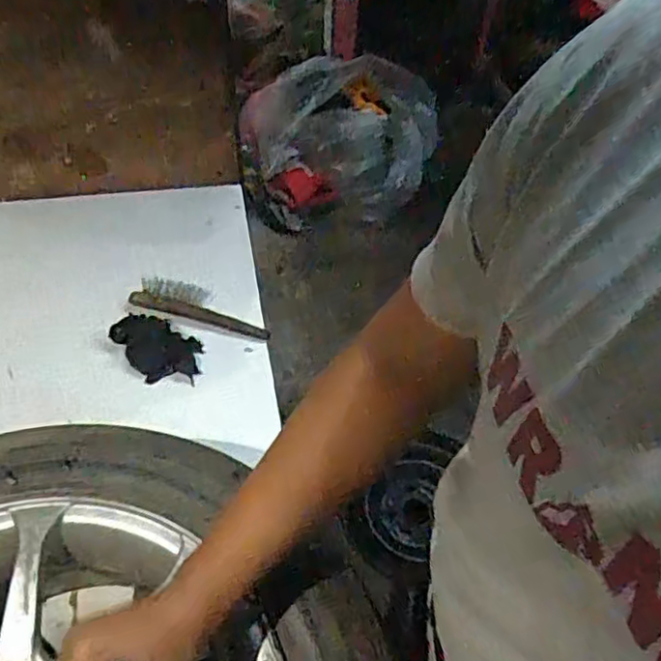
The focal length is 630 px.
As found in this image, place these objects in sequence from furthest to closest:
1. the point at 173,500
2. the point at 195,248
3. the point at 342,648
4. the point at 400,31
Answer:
the point at 400,31 > the point at 195,248 > the point at 173,500 > the point at 342,648

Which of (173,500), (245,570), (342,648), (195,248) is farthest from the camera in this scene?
(195,248)

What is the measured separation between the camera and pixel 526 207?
28.4 cm

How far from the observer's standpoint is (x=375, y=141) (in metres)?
1.836

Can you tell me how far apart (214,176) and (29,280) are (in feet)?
3.305

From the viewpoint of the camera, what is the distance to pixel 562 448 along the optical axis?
0.243m

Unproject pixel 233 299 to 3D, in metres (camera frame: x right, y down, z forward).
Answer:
(-0.143, -0.046, 0.926)

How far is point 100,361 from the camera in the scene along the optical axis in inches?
33.42

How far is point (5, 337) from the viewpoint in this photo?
880 mm

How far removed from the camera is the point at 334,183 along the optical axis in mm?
1857

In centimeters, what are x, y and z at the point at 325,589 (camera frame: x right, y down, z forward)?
(-0.4, 20.3, 49.3)

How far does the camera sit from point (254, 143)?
1792mm

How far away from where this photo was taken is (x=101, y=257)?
0.957 m

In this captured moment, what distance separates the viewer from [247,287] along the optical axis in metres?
0.949

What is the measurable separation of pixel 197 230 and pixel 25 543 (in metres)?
0.617

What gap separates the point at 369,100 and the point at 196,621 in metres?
1.642

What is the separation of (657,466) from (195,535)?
1.336ft

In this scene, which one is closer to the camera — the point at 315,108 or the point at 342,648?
the point at 342,648

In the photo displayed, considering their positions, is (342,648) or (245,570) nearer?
(245,570)

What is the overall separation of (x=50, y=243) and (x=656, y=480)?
0.934 m

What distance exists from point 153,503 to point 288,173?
1392 millimetres

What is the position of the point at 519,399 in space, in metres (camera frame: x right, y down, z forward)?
(0.080, 0.029, 0.268)

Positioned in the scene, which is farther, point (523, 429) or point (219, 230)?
point (219, 230)
